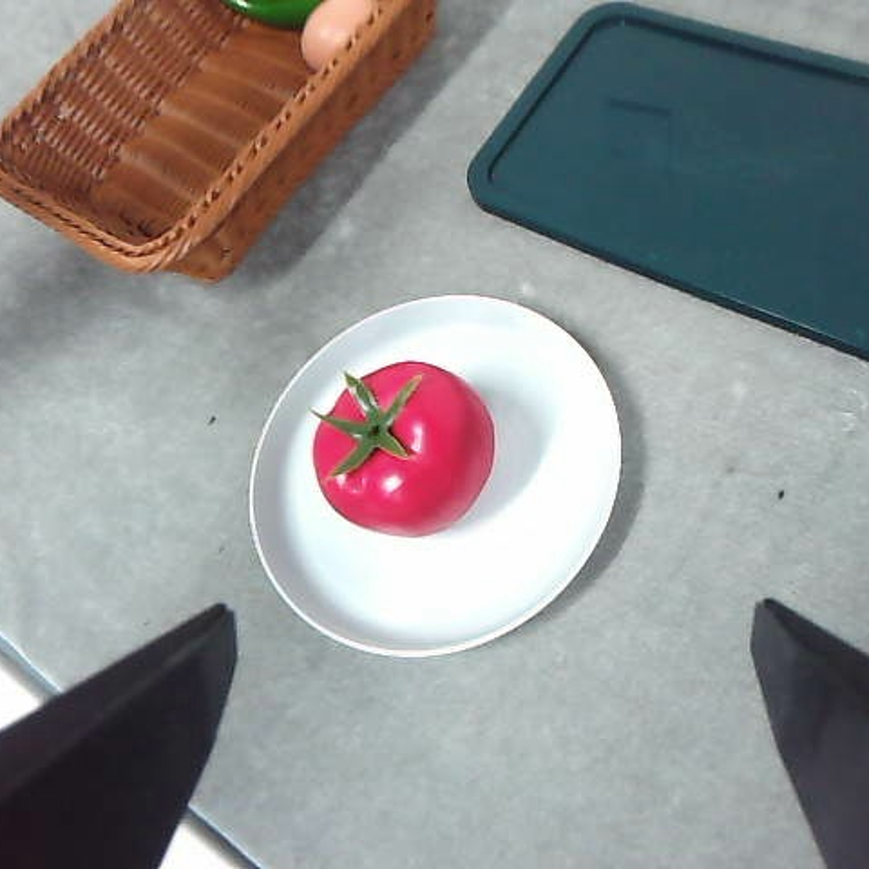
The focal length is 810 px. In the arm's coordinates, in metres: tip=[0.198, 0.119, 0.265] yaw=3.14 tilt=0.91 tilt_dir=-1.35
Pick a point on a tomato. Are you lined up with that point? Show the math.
Tomato: at (410, 448)
Where the gripper would land if it went straight down: (656, 790)
Error right in the picture ≈ -0.085 m
Error up in the picture ≈ 0.128 m
Picture right, in the arm's axes = (cos(yaw), sin(yaw)) = (cos(3.14), sin(3.14)) = (-1.000, 0.002)
Picture up, in the arm's axes = (-sin(yaw), cos(yaw)) = (-0.002, -1.000)
Move = error right × picture right + error up × picture up = -0.085 × (-1.000, 0.002) + 0.128 × (-0.002, -1.000) = (0.085, -0.128) m
Target = tip + move = (0.198, 0.119) + (0.085, -0.128) = (0.283, -0.009) m
Distance to move = √(0.085² + (-0.128)²) = 0.154 m
Lined up (within 0.02 m)? 0.154 ≥ 0.02, so no
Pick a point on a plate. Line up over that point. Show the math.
Plate: at (545, 518)
Where the gripper would land if it went straight down: (656, 790)
Error right in the picture ≈ -0.039 m
Error up in the picture ≈ 0.116 m
Picture right, in the arm's axes = (cos(yaw), sin(yaw)) = (cos(3.14), sin(3.14)) = (-1.000, 0.002)
Picture up, in the arm's axes = (-sin(yaw), cos(yaw)) = (-0.002, -1.000)
Move = error right × picture right + error up × picture up = -0.039 × (-1.000, 0.002) + 0.116 × (-0.002, -1.000) = (0.039, -0.116) m
Target = tip + move = (0.198, 0.119) + (0.039, -0.116) = (0.237, 0.003) m
Distance to move = √(0.039² + (-0.116)²) = 0.122 m
Lined up before moving (within 0.02 m)? 0.122 ≥ 0.02, so no
